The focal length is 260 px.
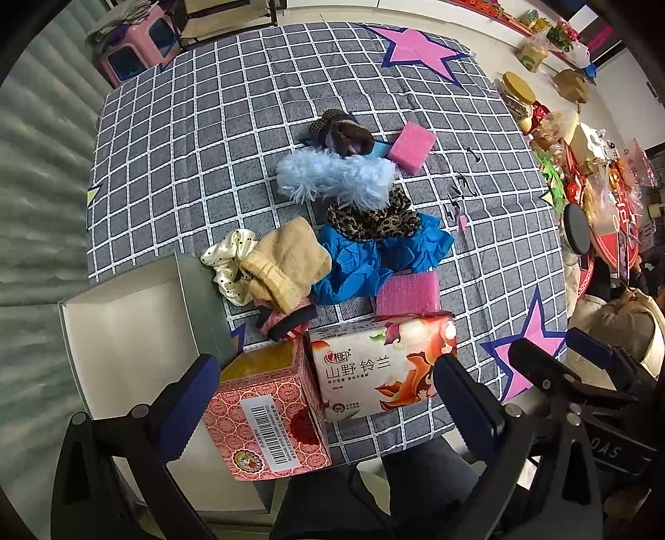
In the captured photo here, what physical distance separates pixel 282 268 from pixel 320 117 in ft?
0.760

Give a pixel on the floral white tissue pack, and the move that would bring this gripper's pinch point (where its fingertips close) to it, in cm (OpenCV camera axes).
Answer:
(382, 370), offset (5.6, 5.1, 10.4)

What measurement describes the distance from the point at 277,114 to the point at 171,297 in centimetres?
28.5

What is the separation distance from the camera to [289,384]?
0.147 m

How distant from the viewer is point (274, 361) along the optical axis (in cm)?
20.0

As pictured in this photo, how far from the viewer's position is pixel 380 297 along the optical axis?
0.914 feet

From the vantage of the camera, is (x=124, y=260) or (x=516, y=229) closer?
(x=124, y=260)

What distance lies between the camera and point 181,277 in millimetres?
193

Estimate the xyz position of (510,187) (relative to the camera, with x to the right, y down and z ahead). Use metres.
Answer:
(0.303, -0.156, 0.319)

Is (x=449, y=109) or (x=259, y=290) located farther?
(x=449, y=109)

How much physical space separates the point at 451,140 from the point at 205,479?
645mm

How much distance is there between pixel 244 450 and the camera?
0.143 metres

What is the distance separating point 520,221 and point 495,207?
0.060 meters

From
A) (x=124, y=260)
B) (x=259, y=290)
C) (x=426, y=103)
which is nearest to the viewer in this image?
(x=259, y=290)

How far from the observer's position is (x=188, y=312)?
0.624 ft

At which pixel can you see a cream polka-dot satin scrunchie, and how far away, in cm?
[229, 262], 26.3 cm

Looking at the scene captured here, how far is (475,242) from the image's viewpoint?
313 millimetres

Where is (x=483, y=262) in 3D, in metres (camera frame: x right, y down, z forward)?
(0.224, -0.029, 0.315)

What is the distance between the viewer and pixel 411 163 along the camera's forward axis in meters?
0.291
